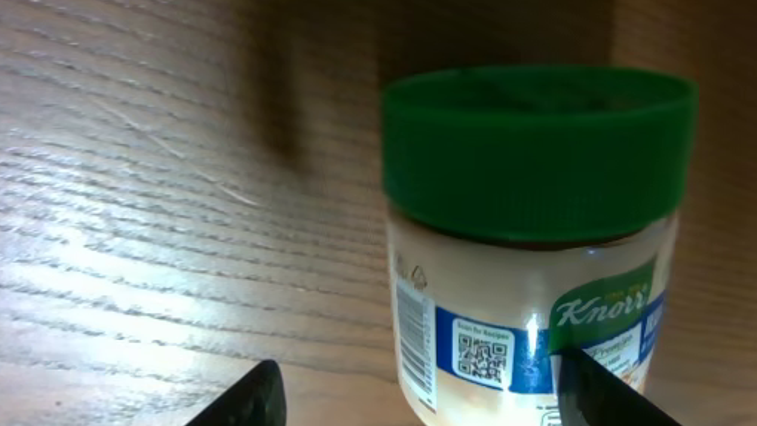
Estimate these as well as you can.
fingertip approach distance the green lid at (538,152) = 13 millimeters.
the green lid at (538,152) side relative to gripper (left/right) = Right.
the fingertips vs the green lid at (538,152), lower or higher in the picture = Lower.
